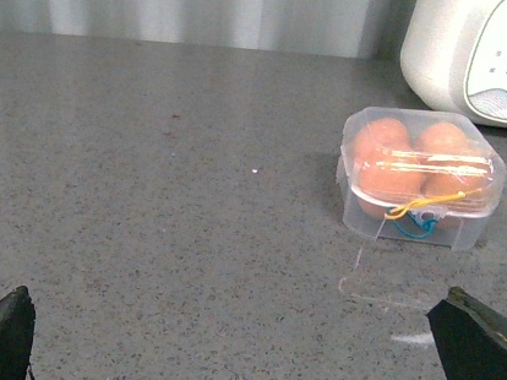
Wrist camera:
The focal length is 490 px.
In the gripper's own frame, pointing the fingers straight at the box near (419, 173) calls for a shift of 144 millimeters to the right and 75 millimeters down.
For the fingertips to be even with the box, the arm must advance 211 millimeters.
